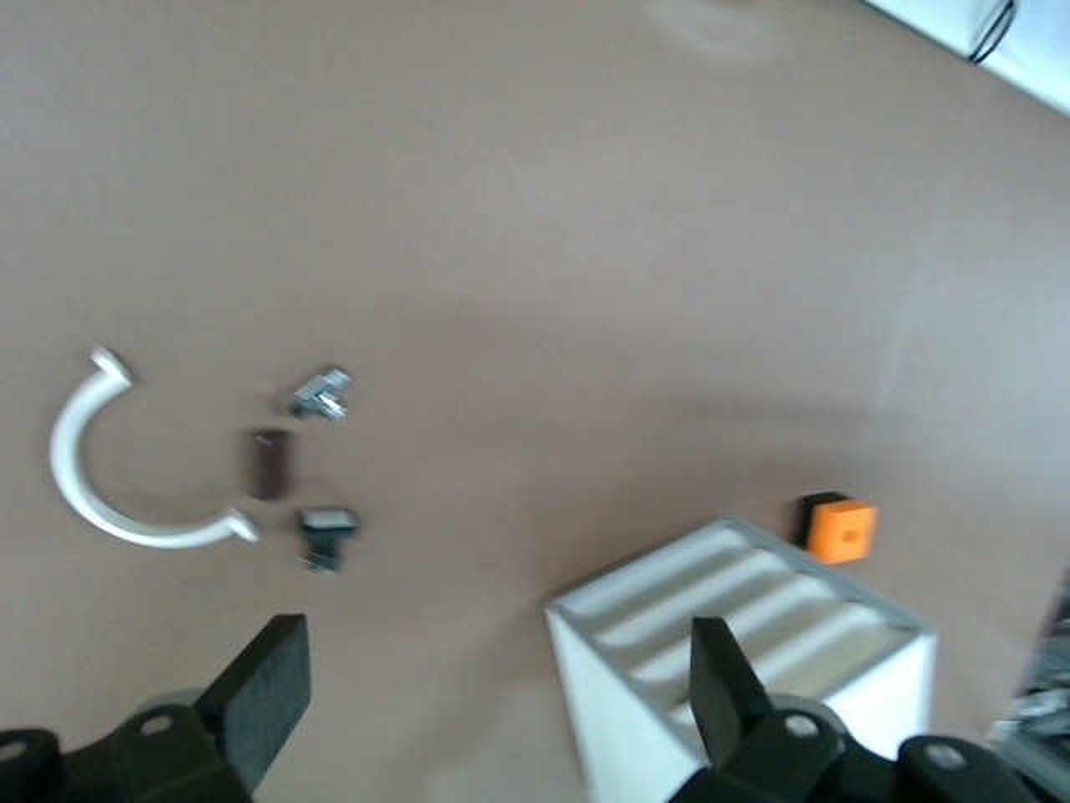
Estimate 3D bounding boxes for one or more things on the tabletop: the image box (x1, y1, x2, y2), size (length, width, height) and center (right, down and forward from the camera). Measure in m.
1. white curved plastic tube: [50, 346, 257, 549]; [0.198, 0.099, 0.018]; [-0.337, 0.060, 0.545] m

